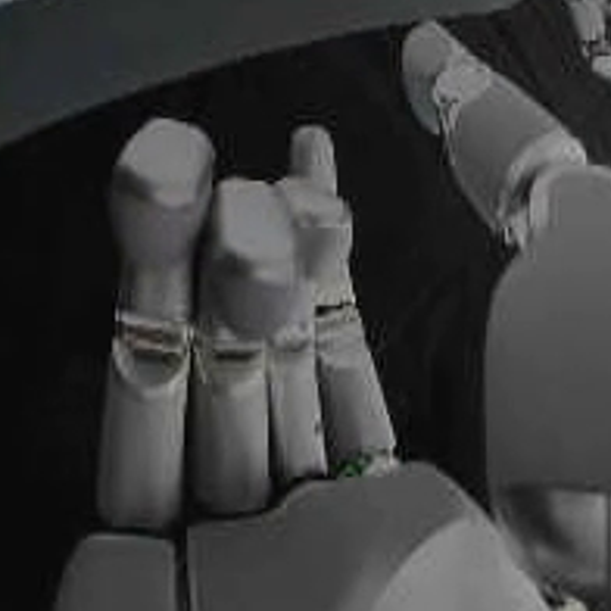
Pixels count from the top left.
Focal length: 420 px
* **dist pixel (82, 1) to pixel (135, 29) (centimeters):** 5.1
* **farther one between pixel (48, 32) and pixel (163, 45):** pixel (163, 45)
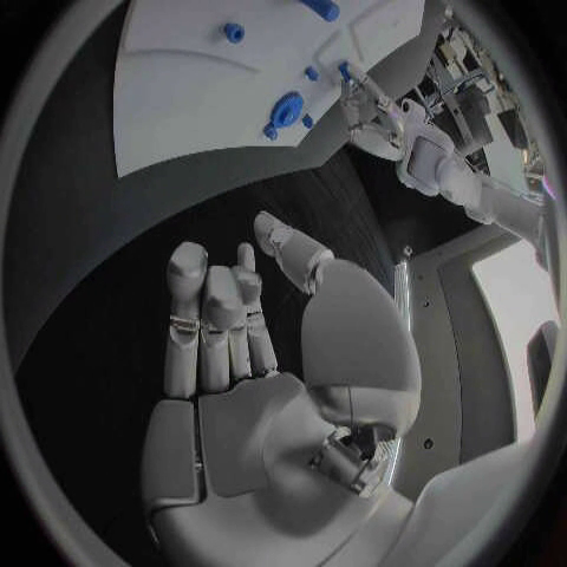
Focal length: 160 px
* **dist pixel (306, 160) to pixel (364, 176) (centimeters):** 232.4
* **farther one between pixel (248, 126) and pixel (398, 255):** pixel (398, 255)
